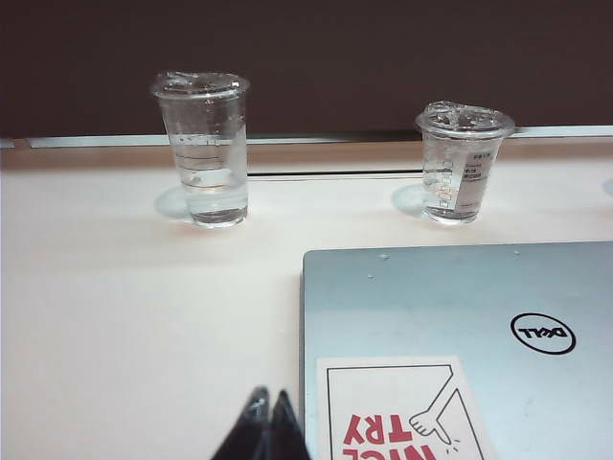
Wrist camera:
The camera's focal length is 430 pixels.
Q: So how far away from us is the laptop @ (460, 307) in this picture? Answer in centimeters.
A: Around 32.4 cm
Q: Which object, the surface at (11, 127) or the surface at (511, 222), has more distance to the camera?
A: The surface at (11, 127)
Q: Please tell me the depth of the surface at (357, 149) as seen from the camera. Answer in centimeters.
A: Around 69.0 cm
Q: Determine the additional camera distance of the surface at (333, 84) over the surface at (105, 375). Answer in centimeters.
A: Around 36.2 cm
Q: How far does the surface at (497, 235) lie from the point of view of this shot? Answer in centimeters.
A: Around 45.1 cm
